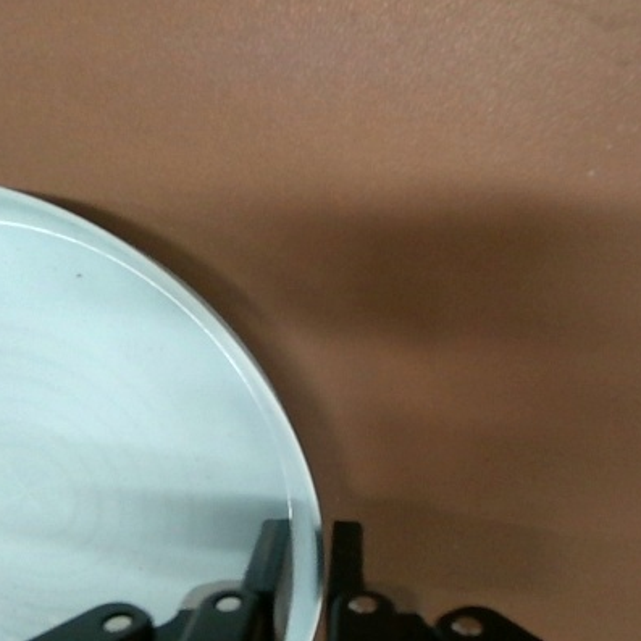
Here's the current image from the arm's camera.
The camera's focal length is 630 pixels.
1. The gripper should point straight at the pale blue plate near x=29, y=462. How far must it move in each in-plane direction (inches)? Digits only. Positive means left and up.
[3.3, 0.8]
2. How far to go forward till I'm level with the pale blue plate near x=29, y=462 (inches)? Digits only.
0.7
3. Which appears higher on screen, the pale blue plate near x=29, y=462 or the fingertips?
the pale blue plate near x=29, y=462
